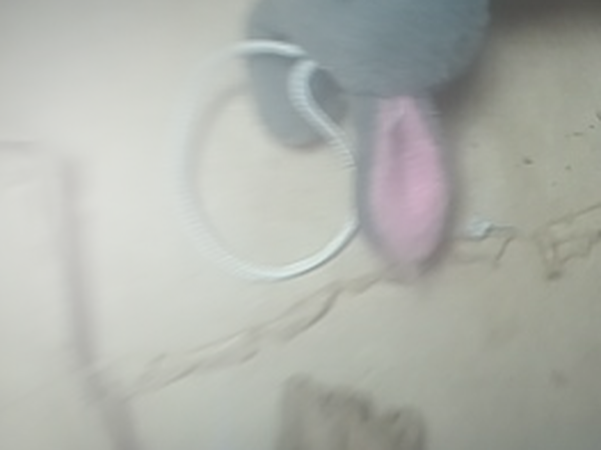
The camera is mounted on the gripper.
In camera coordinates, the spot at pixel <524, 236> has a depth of twelve centimetres.
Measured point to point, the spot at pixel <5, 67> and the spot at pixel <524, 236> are nine centimetres apart.
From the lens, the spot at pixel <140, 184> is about thirteen centimetres away.
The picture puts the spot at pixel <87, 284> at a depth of thirteen centimetres.
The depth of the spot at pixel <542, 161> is twelve centimetres.
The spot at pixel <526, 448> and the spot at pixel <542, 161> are five centimetres apart.
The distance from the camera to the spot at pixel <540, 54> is twelve centimetres.
